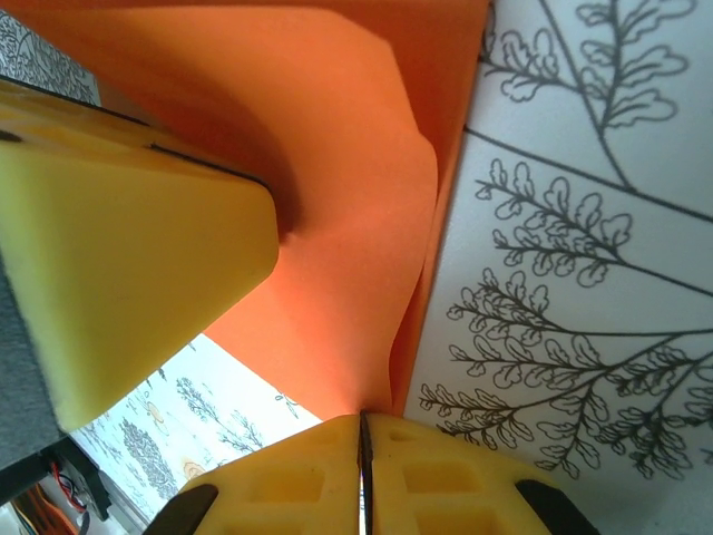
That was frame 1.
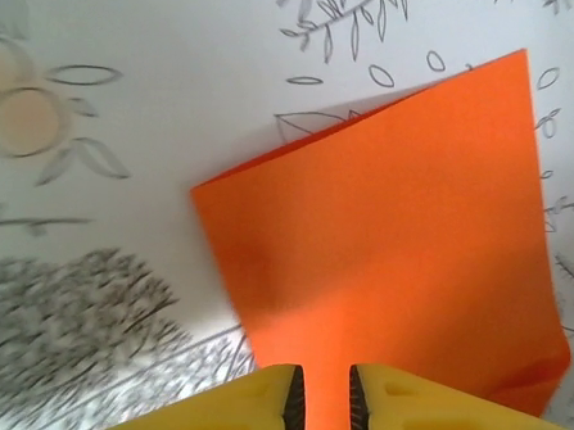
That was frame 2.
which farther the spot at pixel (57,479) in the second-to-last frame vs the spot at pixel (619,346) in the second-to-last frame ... the spot at pixel (57,479) in the second-to-last frame
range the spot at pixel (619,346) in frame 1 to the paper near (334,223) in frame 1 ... 4.4 centimeters
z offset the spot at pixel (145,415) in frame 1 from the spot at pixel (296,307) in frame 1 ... 10.7 centimeters
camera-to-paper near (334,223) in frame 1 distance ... 7.2 centimeters
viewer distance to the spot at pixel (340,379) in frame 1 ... 8.9 centimeters
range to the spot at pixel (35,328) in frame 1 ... 4.8 centimeters
